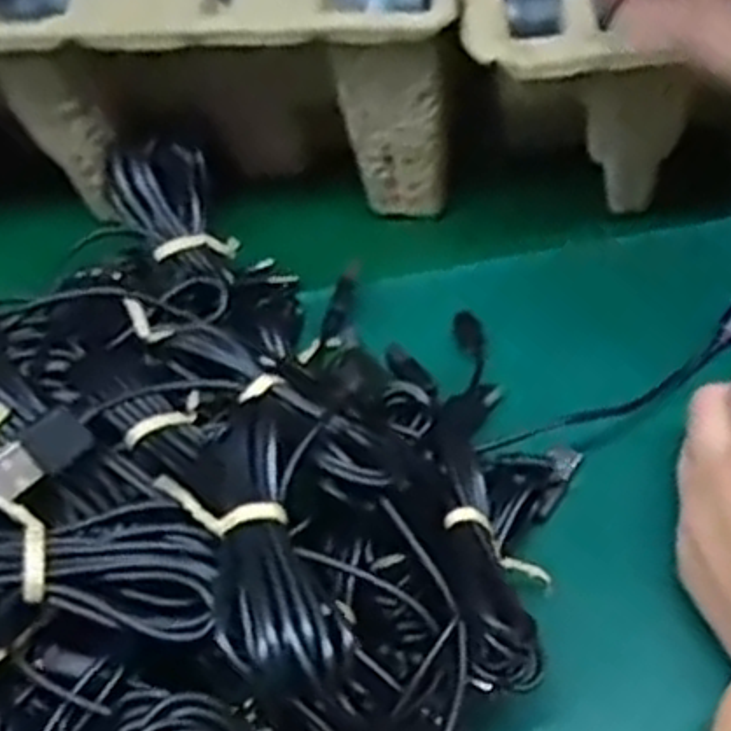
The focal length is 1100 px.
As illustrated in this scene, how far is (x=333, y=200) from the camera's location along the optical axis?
0.522 metres

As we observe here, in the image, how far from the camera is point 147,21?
433mm

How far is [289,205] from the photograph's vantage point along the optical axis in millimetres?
522

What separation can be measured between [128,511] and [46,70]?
0.214m

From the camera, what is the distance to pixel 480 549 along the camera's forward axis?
1.102ft

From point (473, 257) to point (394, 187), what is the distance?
0.046 meters

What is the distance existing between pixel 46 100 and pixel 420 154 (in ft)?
0.480

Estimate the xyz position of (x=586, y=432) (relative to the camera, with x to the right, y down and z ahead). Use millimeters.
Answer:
(84, 25, 410)

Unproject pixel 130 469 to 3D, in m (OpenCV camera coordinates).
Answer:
(-0.068, 0.031, 0.332)

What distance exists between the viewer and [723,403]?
0.369m

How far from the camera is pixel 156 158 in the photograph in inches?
19.47

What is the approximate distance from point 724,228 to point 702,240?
0.010 m

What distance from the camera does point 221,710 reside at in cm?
26.6

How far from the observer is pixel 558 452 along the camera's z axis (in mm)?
405

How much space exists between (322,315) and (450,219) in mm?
84

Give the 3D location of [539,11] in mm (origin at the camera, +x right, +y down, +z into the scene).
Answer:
(69, -135, 443)

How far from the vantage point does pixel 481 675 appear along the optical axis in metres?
0.316
